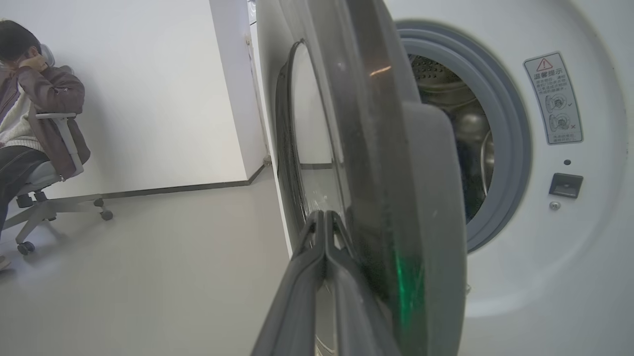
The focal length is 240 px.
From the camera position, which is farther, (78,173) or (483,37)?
(78,173)

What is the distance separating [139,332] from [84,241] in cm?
73.0

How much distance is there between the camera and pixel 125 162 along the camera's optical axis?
5.000ft

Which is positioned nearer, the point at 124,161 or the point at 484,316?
the point at 484,316

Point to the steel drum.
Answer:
(446,84)

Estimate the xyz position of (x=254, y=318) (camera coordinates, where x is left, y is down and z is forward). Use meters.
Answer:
(0.160, 0.368, 0.625)

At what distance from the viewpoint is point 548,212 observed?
0.678 feet

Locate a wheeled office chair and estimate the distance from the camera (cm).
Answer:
[43, 173], 117.9 cm

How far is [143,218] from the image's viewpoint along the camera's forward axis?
1225mm

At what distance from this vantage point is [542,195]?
0.207 metres

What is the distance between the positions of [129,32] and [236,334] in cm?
160.1

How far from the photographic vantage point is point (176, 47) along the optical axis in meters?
1.301

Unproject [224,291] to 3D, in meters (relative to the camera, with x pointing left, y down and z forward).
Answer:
(0.275, 0.344, 0.722)

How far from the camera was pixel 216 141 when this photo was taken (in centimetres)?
146.4

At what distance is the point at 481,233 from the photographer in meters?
0.257

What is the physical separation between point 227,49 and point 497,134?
151.9 centimetres

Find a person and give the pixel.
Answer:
[29, 99]

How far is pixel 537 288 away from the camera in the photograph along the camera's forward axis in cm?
22.3

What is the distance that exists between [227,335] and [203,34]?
140.3cm

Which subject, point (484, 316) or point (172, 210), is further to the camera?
point (172, 210)
